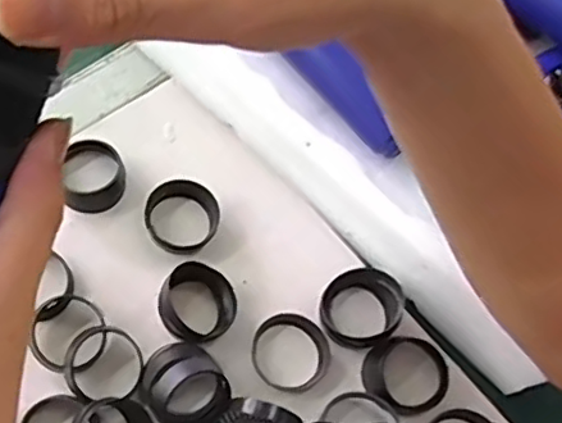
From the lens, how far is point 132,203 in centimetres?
43.6

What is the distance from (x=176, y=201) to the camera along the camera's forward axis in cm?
44.8

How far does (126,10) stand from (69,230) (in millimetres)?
261

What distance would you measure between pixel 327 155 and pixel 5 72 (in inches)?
10.35

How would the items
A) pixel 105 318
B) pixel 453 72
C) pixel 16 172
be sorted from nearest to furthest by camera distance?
pixel 16 172 → pixel 453 72 → pixel 105 318

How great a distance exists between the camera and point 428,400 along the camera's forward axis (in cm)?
41.1

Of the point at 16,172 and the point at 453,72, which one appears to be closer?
the point at 16,172

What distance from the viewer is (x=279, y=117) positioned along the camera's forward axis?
0.427 metres

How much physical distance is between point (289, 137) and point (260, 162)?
0.040m

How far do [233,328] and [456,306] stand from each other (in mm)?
123

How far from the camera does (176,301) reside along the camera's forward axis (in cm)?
41.4

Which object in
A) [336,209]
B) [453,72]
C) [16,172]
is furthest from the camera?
[336,209]

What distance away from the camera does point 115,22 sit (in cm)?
17.6

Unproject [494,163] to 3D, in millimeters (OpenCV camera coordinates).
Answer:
(74, -16, 279)

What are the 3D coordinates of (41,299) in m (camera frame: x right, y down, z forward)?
(-0.135, 0.049, 0.386)

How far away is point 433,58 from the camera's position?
243 millimetres

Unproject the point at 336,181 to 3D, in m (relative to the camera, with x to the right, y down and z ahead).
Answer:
(0.029, -0.016, 0.423)

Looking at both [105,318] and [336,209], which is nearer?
[105,318]

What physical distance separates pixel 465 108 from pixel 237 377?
0.211m

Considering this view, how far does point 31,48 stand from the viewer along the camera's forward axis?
17.4 cm

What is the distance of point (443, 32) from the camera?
234 mm

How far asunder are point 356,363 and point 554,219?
15.9 cm

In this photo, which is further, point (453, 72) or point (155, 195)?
point (155, 195)
